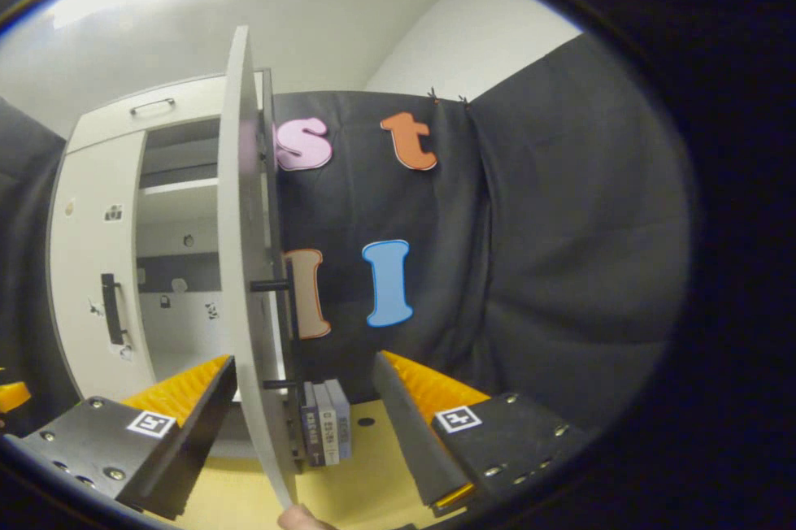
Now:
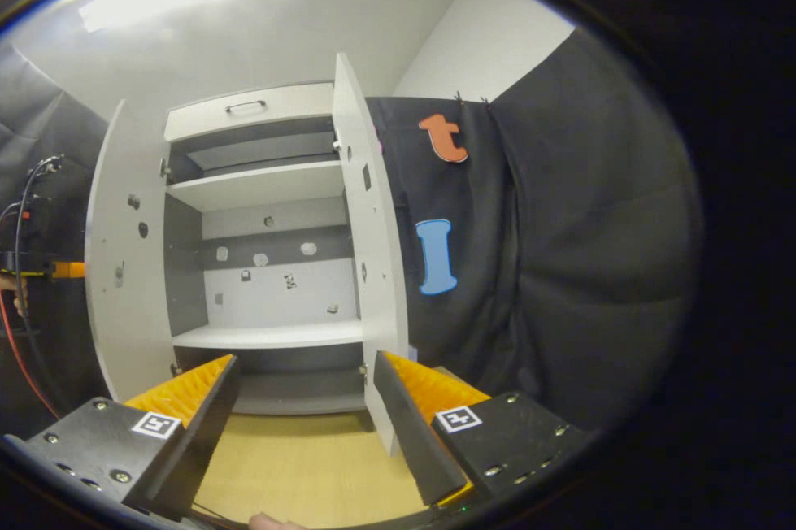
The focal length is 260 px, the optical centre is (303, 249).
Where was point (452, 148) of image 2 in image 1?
[418, 153]
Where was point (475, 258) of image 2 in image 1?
[436, 285]
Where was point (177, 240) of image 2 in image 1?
hidden
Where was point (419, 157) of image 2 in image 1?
[376, 163]
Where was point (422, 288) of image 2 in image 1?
[369, 320]
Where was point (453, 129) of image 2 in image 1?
[421, 131]
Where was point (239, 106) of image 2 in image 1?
[145, 107]
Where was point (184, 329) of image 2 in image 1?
hidden
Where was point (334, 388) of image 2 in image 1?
hidden
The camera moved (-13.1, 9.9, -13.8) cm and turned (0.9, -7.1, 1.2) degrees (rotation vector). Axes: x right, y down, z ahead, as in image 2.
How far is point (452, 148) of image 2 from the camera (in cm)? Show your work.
Match in image 1: (418, 153)
Lens distortion: too large to triangulate
Estimated depth: about 90.7 cm
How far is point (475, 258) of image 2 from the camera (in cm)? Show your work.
Match in image 1: (436, 285)
Lens distortion: too large to triangulate
Estimated depth: about 85.2 cm
